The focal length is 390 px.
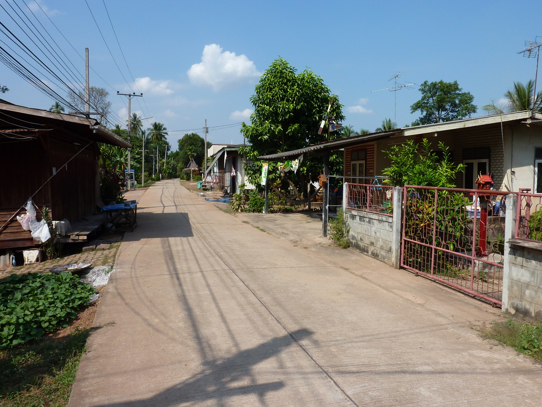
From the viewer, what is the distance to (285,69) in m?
19.2

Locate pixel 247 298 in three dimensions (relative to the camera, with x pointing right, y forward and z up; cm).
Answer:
(-37, 626, -152)

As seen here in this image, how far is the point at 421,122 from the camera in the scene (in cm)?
4438

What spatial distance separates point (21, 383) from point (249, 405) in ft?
7.66

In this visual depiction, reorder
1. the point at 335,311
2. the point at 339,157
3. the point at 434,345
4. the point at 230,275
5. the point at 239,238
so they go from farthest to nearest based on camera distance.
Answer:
the point at 339,157, the point at 239,238, the point at 230,275, the point at 335,311, the point at 434,345

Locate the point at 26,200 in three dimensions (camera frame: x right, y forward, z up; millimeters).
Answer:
(-5997, 9604, 65)

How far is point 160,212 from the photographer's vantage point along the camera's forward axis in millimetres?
20006

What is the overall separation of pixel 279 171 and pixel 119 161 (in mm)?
17501

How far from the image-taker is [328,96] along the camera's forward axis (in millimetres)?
19615

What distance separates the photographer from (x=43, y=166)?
32.1 ft

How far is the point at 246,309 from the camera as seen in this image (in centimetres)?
579

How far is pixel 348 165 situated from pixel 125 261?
36.3 feet

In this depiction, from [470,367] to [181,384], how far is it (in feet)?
9.76

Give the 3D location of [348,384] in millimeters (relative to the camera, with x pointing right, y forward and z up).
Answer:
(735, 3738, -1713)

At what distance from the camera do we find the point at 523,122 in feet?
32.7

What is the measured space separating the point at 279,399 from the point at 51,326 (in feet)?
11.6

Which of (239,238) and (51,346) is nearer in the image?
(51,346)

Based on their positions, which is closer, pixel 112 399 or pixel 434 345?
pixel 112 399

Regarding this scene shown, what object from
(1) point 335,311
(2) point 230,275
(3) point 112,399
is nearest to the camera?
(3) point 112,399

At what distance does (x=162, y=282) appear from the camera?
7220 mm

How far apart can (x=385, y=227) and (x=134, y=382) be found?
6.39m

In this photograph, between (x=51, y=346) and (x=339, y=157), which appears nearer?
(x=51, y=346)

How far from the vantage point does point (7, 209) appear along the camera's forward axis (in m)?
9.41
